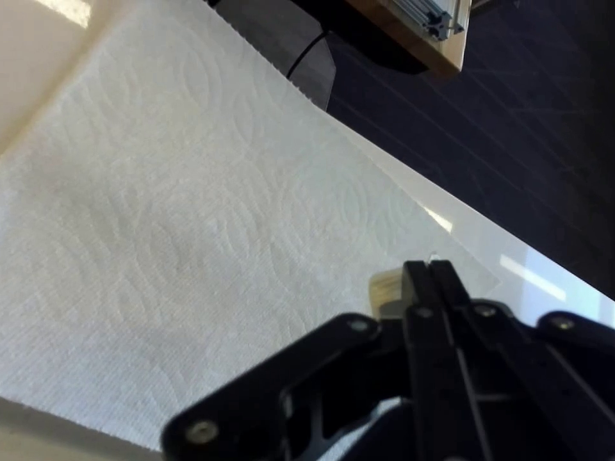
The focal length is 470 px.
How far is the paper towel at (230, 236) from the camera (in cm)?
21.6
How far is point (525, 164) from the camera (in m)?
2.235
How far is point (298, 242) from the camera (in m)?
0.249
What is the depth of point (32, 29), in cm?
18.0
